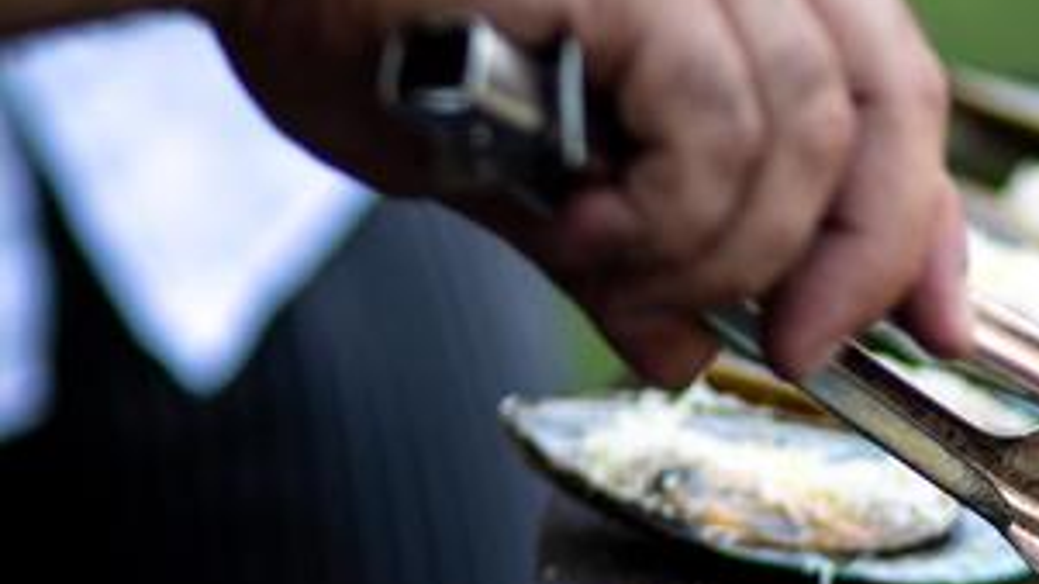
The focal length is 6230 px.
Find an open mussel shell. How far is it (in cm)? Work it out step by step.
Position in the image: (761, 488)
Endpoints: (502, 412), (1023, 564)
Size in the image = √((1023 - 502)² + (564 - 412)²) = 543 px
True size ≈ 10.4 cm
Depth = focal length × true size / size in the image = 6230 × 10.4 / 543 = 119.3 cm
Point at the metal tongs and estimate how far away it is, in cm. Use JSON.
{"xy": [1037, 478], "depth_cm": 112.0}
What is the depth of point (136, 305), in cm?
145.7
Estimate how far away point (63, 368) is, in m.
1.476
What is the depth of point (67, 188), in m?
1.449
